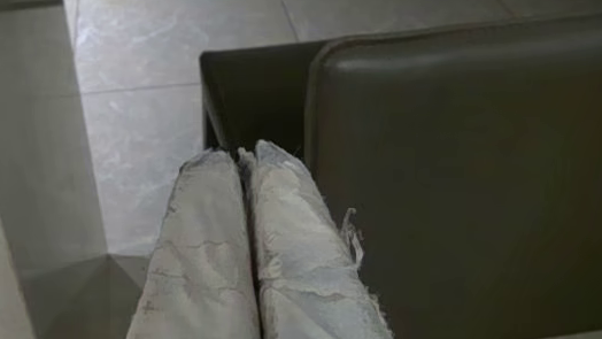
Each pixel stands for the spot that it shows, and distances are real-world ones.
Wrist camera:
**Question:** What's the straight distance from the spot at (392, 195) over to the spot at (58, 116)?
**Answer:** 55.8 cm

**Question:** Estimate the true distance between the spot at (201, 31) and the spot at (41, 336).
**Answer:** 154.3 cm

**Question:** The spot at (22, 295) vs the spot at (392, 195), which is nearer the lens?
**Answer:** the spot at (392, 195)

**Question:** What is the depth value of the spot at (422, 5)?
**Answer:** 226.0 cm

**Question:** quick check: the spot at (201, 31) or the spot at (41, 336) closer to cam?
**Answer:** the spot at (41, 336)

